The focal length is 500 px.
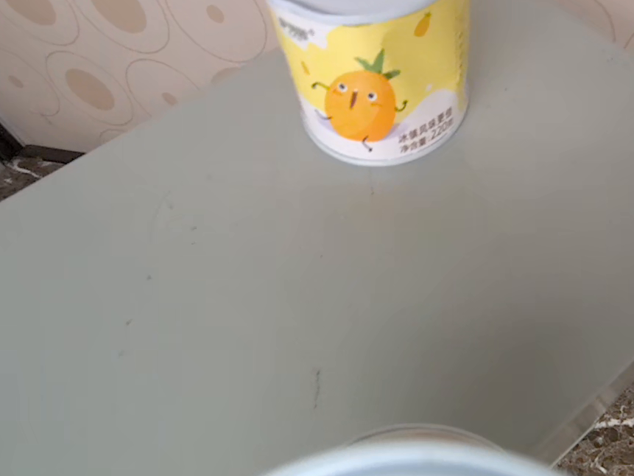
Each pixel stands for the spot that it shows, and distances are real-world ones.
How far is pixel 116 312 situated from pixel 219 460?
2.74 inches

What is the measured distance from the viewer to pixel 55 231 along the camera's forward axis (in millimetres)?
227

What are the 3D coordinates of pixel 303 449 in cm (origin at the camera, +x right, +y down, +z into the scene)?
(-0.3, 6.2, 15.2)

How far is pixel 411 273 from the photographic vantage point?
6.93 inches

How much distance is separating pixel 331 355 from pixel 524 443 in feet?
0.222

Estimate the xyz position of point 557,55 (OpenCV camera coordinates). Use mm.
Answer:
(111, -79, 219)

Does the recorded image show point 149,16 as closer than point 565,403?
No

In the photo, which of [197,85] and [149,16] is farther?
[197,85]

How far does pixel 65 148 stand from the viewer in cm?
85.4

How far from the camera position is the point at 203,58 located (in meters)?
0.612

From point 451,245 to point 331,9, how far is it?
0.083 metres

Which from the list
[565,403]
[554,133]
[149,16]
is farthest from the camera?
[149,16]

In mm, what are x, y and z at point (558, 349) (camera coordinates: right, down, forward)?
(79, 34, 147)

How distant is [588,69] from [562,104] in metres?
0.024

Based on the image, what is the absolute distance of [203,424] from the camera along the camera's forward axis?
0.542 feet

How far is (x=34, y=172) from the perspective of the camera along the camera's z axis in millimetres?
817

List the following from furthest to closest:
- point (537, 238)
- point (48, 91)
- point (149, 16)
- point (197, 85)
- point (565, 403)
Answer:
point (48, 91), point (197, 85), point (149, 16), point (537, 238), point (565, 403)

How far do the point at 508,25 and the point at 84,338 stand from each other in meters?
0.222

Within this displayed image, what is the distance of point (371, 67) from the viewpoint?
171 millimetres

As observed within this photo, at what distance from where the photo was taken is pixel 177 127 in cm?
24.6

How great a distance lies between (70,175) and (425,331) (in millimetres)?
170

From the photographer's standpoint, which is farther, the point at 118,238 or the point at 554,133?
the point at 118,238

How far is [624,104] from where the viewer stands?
195 mm
